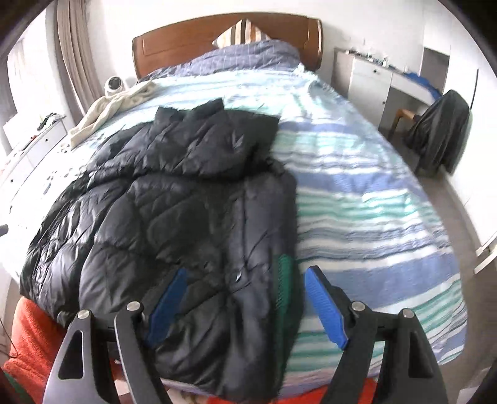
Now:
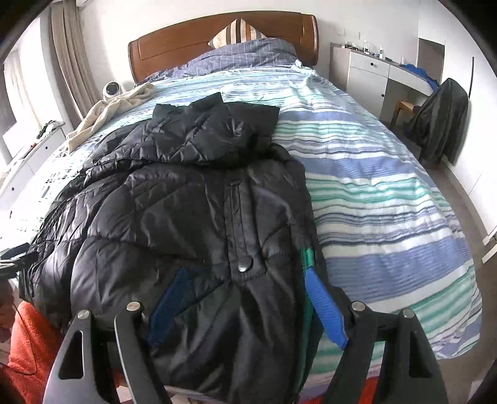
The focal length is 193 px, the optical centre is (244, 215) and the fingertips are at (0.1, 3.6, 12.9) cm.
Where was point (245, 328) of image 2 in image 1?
[237, 330]
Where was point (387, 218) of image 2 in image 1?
[374, 235]
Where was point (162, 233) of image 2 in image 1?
[166, 244]
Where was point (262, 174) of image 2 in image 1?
[257, 188]
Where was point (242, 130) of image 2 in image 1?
[241, 144]
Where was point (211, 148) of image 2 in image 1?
[212, 162]
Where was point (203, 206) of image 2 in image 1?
[203, 219]
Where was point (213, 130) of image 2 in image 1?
[215, 143]
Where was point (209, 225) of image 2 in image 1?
[208, 238]
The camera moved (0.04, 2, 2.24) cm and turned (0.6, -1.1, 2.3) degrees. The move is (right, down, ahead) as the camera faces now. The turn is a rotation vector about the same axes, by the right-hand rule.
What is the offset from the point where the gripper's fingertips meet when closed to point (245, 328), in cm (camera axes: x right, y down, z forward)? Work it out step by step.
Same point in image 1: (237, 330)
Lens distortion: too large to triangulate
Estimated depth ~ 11.6 cm
Right of the camera ~ 0.1 cm
Down from the camera ~ 7.8 cm
Offset = (right, down, depth) - fingertips = (0.1, 7.8, 11.6) - (0.1, 3.6, 12.9) = (0.0, 4.2, -1.3) cm
Between the fingers? no
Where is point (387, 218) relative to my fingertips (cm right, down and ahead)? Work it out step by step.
Same point in image 1: (374, 235)
Lens distortion: too large to triangulate
Estimated depth ~ 21.5 cm
Right of the camera ~ 20.0 cm
Down from the camera ~ 0.5 cm
Offset = (right, down, depth) - fingertips = (20.0, 0.5, 21.5) - (0.1, 3.6, 12.9) = (19.9, -3.1, 8.6) cm
Between the fingers? no
